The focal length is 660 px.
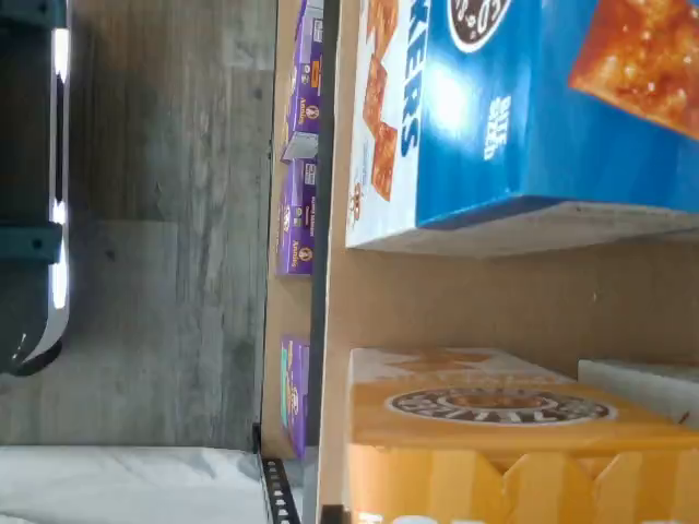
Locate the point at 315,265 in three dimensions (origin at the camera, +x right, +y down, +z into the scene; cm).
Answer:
(-2.6, -0.5, 38.4)

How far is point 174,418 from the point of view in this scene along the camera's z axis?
3.328 feet

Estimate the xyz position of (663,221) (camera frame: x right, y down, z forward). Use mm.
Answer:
(68, -12, 149)

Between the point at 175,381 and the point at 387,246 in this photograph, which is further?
the point at 175,381

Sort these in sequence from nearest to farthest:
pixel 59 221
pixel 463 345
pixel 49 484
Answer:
pixel 463 345, pixel 59 221, pixel 49 484

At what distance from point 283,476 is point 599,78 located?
2.741ft

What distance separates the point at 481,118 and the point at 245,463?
897 mm

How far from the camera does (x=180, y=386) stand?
3.339 feet

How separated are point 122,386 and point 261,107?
0.483m

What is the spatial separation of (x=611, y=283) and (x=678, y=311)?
0.143ft

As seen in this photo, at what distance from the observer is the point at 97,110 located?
3.293ft

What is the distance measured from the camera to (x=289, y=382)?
0.859 m

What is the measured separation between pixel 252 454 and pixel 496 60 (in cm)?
93.2

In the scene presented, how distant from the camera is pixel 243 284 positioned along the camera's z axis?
3.410ft

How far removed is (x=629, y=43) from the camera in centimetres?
12.6

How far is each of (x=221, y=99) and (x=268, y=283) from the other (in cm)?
30.3

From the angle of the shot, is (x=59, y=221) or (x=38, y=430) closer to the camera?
(x=59, y=221)

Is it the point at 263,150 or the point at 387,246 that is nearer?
the point at 387,246

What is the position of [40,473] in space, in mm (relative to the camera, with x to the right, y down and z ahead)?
(-452, 283, 942)

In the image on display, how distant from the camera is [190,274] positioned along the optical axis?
1.024 m

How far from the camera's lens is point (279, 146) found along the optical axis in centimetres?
98.4

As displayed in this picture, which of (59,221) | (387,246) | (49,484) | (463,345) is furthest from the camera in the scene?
(49,484)

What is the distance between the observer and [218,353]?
3.378 ft
